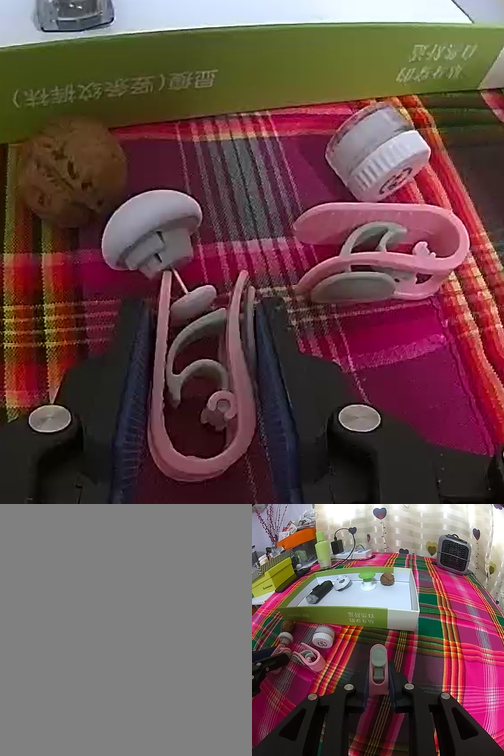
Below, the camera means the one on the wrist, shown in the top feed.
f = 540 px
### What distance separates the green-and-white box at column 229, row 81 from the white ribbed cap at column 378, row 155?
2.0 inches.

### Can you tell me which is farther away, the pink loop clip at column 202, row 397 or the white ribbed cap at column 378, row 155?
The white ribbed cap.

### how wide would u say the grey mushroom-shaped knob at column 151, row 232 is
0.8 inches.

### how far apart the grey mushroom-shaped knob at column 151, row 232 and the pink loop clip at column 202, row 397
1.6 inches.

